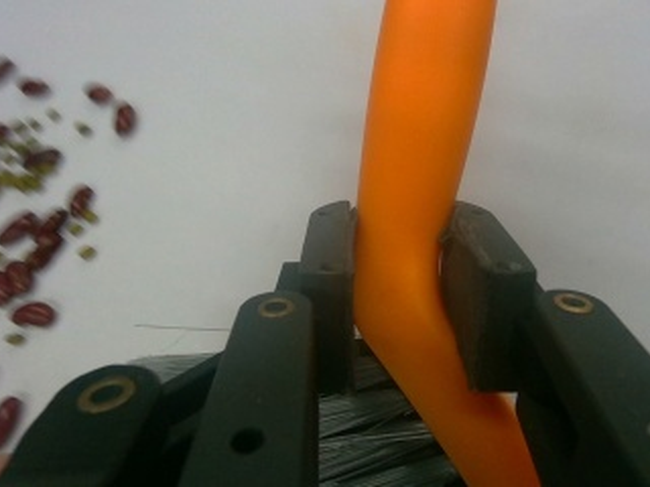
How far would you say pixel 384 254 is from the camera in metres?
0.092

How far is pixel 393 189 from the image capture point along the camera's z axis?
0.285 feet

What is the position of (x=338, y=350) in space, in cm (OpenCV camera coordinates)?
(0.2, 1.8, 7.6)

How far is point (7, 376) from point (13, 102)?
13.1 centimetres

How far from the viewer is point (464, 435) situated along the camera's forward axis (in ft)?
0.286

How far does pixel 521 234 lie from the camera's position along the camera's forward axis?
140mm

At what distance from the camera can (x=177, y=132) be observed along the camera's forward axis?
0.190m

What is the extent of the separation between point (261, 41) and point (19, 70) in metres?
0.122

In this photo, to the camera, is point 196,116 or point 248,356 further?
point 196,116

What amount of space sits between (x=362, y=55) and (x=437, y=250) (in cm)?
12.5

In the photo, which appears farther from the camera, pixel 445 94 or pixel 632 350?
pixel 445 94

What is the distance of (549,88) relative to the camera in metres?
0.161

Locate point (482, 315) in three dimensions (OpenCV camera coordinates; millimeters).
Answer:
(27, 13, 74)

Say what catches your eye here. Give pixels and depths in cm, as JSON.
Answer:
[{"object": "brush", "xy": [413, 203], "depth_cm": 8.7}]

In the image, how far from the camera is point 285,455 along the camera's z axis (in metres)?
0.046

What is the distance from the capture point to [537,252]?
0.447ft
